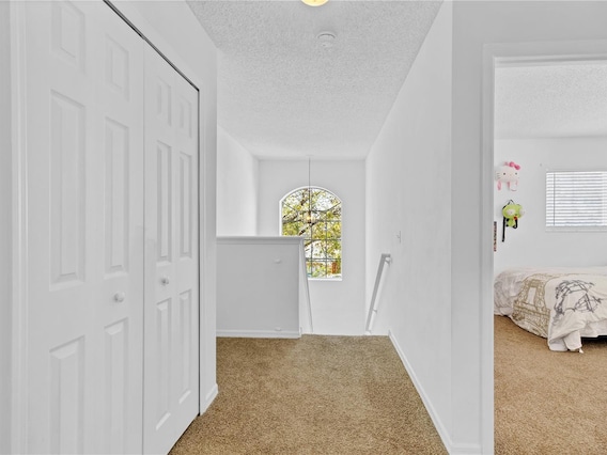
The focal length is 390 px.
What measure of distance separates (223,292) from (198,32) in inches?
96.7

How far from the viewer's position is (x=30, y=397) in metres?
1.09

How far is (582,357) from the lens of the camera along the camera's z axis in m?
3.48

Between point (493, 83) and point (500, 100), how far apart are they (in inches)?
104

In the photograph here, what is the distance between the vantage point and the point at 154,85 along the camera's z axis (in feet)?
5.95

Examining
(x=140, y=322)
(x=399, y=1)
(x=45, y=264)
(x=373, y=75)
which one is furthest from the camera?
(x=373, y=75)

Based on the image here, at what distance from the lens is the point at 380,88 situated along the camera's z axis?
3.37 meters

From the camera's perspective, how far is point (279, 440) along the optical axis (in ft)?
6.84

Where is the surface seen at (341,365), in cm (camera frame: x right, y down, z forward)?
(31, 111, 315)

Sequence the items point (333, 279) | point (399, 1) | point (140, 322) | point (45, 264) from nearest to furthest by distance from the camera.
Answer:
point (45, 264) < point (140, 322) < point (399, 1) < point (333, 279)

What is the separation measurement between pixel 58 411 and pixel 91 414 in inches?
7.0

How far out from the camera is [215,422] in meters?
2.27

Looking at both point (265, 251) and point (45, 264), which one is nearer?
point (45, 264)

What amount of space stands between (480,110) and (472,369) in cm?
126

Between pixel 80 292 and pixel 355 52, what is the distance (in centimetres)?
226

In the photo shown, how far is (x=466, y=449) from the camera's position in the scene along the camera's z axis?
6.20 ft

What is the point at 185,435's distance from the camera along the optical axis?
2.13m

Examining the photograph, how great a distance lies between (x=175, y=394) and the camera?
6.69 ft

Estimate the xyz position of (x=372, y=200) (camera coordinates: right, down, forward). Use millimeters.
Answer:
(1045, -412, 5942)

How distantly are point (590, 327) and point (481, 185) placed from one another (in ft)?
9.50

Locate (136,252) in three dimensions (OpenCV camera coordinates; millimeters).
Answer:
(-691, 104, 1652)
